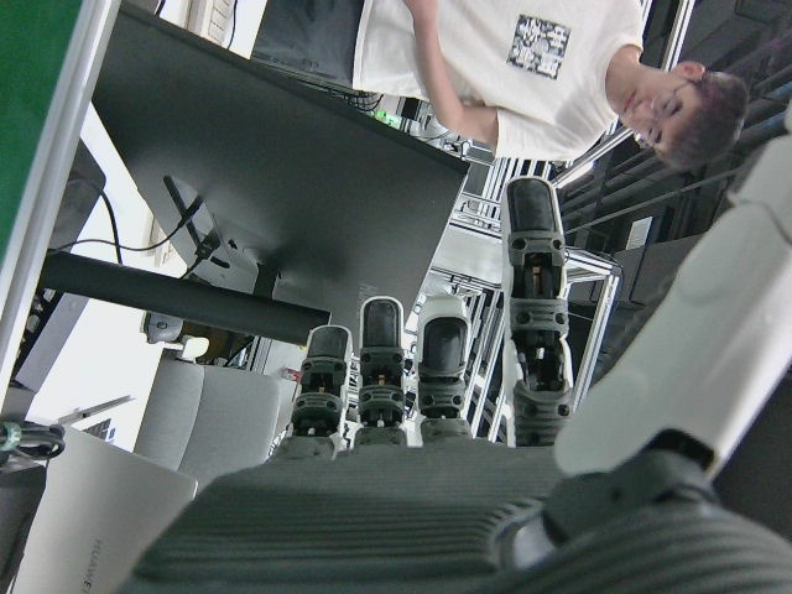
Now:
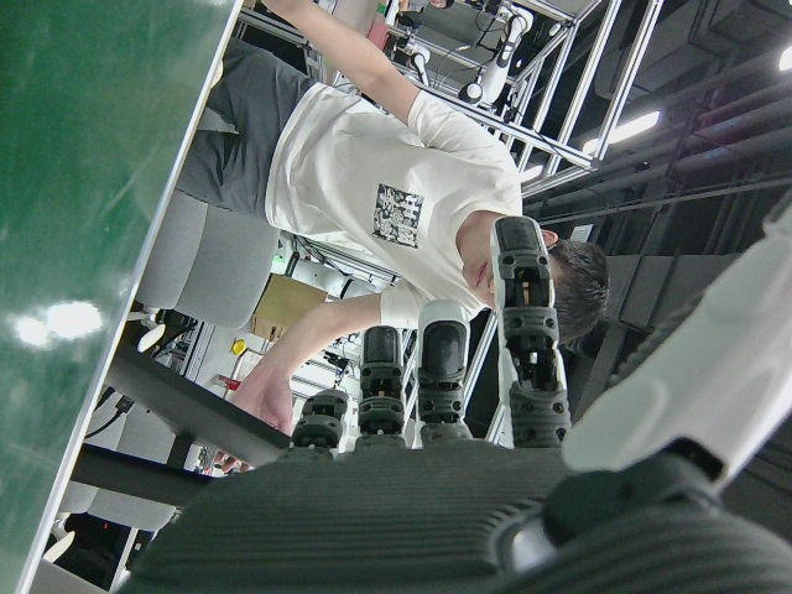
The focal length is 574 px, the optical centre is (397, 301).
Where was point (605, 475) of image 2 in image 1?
on the gripper
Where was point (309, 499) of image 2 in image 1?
on the gripper
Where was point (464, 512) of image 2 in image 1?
on the gripper
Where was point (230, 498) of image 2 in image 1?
on the gripper
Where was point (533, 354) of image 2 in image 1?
moved
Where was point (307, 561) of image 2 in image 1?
on the gripper
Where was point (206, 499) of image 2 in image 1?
on the gripper
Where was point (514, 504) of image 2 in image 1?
on the gripper
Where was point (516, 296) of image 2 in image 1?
moved
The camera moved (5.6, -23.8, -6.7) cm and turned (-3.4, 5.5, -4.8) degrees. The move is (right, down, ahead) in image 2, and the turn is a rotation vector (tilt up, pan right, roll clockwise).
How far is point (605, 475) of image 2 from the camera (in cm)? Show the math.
In image 1: it moves with the camera, so can't triangulate
Estimated depth: about 9.4 cm
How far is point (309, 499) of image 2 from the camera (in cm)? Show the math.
In image 1: it moves with the camera, so can't triangulate
Estimated depth: about 10.6 cm
